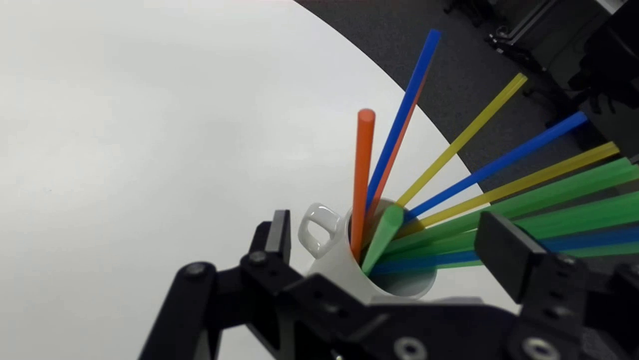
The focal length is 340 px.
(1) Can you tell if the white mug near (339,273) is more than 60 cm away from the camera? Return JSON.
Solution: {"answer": false}
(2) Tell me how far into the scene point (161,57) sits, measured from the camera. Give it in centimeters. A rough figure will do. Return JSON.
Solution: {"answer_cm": 43}
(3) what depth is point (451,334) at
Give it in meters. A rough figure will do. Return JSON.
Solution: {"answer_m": 0.08}
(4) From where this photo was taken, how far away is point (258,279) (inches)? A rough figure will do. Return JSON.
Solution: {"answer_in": 4}
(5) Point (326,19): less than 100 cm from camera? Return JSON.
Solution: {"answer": false}
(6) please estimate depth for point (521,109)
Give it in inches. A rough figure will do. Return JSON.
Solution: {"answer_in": 103}
